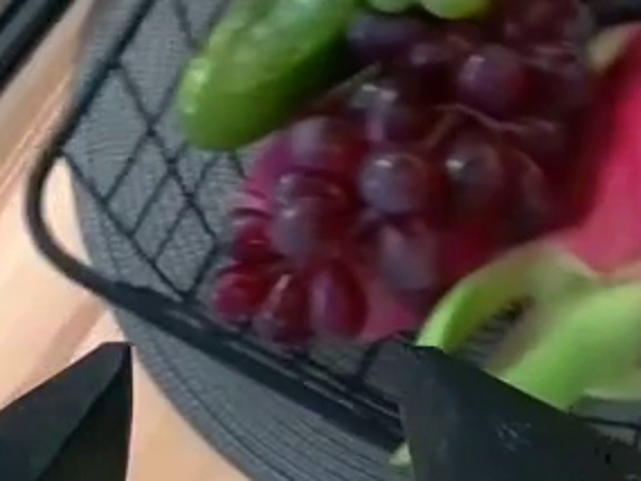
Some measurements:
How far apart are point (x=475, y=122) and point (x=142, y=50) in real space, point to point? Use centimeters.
Roughly 18.3 cm in a straight line.
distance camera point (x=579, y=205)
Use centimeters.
I'd say 20.0 cm.
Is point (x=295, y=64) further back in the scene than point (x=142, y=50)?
no
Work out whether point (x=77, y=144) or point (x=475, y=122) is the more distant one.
Point (x=77, y=144).
